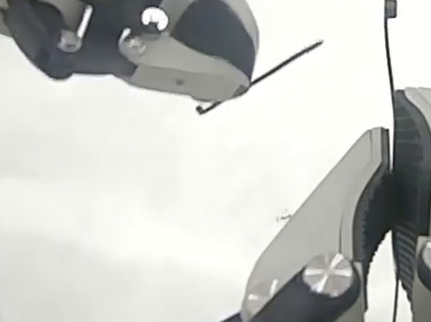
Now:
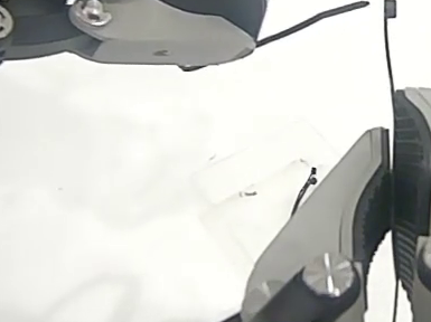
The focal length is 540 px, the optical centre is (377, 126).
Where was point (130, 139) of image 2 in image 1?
[176, 188]
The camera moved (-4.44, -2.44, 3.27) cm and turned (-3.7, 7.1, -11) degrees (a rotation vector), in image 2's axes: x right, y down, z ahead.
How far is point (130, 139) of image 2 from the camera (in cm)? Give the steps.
Same point in image 1: (176, 188)
Lens distortion: too large to triangulate
Depth ≈ 40.1 cm
